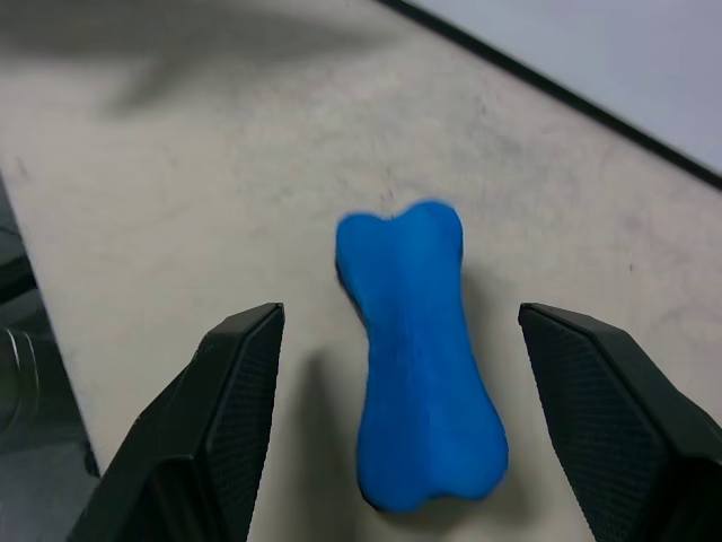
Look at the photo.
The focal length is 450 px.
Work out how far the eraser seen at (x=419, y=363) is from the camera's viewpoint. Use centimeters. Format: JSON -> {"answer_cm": 10.3}
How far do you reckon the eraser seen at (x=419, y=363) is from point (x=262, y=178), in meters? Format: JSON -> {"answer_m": 0.089}
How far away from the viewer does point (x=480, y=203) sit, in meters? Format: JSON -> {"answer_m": 0.158}
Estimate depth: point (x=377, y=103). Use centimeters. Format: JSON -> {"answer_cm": 18.0}
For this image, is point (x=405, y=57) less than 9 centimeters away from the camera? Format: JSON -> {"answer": false}
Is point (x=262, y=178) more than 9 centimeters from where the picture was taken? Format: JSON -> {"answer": true}
